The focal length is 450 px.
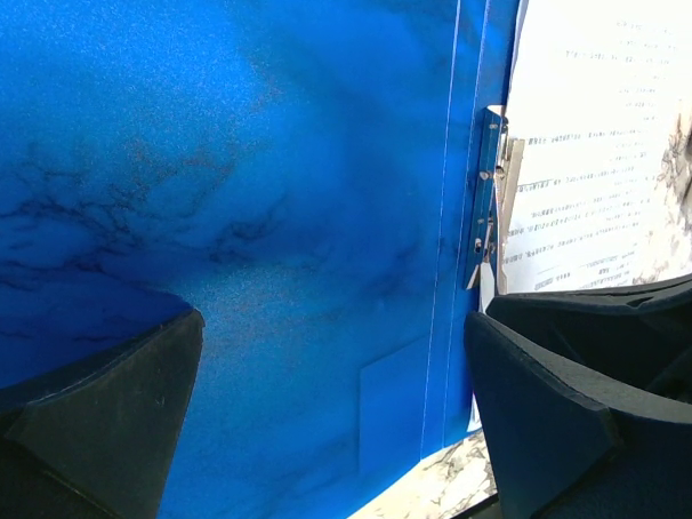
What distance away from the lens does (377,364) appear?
0.736 feet

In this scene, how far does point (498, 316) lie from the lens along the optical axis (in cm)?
22.9

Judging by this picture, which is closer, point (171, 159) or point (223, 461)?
point (171, 159)

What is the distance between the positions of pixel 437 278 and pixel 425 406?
83mm

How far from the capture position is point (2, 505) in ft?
0.216

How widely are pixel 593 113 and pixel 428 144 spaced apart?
0.515 ft

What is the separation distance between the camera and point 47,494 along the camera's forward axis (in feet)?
0.243

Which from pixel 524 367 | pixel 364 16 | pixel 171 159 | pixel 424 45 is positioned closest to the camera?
pixel 524 367

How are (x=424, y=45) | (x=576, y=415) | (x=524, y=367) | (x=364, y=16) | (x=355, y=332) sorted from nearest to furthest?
(x=576, y=415), (x=524, y=367), (x=364, y=16), (x=424, y=45), (x=355, y=332)

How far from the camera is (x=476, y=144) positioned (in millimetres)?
223

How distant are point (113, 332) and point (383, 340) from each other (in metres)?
0.125

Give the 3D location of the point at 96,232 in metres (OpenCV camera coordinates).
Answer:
(-0.071, -0.008, 0.127)

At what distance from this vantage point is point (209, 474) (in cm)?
17.8

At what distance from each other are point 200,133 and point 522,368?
4.39 inches

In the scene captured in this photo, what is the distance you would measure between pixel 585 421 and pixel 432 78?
0.158 m

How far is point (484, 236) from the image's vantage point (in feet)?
0.795

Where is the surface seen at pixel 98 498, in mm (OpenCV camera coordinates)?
(-50, 48, 89)

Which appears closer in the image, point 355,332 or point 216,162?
point 216,162

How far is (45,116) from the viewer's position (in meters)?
0.112

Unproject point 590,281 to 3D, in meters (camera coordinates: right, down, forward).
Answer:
(0.204, 0.019, 0.368)

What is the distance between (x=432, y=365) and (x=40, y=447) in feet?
0.695

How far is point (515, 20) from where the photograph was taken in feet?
0.703

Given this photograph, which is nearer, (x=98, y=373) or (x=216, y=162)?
(x=98, y=373)
